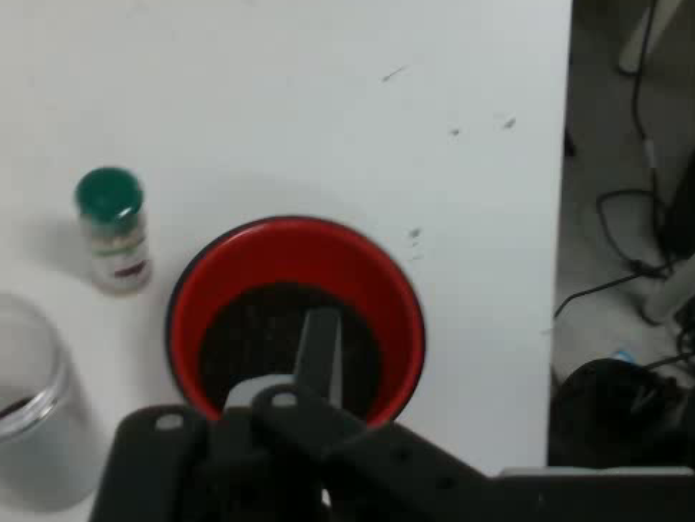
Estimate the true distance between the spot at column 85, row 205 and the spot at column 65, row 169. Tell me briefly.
Roughly 13.8 cm in a straight line.
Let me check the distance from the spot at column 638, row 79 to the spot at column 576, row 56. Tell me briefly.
That's roughly 12.1 cm.
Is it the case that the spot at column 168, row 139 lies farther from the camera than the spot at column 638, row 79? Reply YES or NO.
NO
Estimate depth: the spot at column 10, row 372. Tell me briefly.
Close to 38.9 cm.
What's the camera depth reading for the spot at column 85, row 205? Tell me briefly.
Estimated at 48.8 cm.
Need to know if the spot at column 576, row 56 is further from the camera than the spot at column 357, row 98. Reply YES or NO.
YES
